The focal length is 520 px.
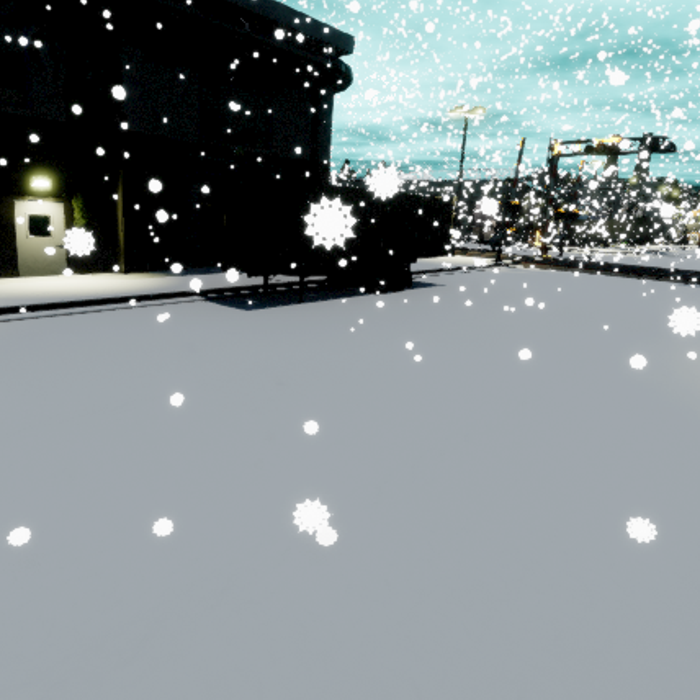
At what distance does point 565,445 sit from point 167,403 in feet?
17.4

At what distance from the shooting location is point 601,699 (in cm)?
325

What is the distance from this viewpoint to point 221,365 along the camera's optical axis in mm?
9181

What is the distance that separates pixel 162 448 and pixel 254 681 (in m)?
3.29

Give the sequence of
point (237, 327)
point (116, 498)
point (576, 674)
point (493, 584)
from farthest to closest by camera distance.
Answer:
point (237, 327), point (116, 498), point (493, 584), point (576, 674)

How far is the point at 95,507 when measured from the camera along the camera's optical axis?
4.67m

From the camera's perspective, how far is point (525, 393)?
881cm

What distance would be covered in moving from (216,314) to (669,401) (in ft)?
32.9

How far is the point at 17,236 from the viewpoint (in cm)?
1569

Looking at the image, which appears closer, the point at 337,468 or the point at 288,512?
the point at 288,512

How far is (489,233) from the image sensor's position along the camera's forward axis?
7176cm

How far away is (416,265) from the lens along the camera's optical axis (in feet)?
92.6

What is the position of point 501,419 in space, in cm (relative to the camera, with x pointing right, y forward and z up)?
(211, 757, -97)

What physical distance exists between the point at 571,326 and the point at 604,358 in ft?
12.2

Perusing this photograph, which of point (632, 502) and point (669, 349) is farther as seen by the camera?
point (669, 349)

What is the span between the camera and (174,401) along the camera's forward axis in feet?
15.9

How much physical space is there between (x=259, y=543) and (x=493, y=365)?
23.2ft

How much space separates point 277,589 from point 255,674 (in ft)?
2.39

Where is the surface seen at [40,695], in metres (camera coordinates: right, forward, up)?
(-1.73, 2.91, -1.92)

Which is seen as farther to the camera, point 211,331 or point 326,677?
point 211,331

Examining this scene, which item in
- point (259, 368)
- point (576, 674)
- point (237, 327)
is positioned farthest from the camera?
point (237, 327)

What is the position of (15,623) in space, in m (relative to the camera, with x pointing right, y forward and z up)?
(-2.18, 3.37, -1.77)

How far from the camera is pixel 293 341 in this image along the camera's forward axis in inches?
444
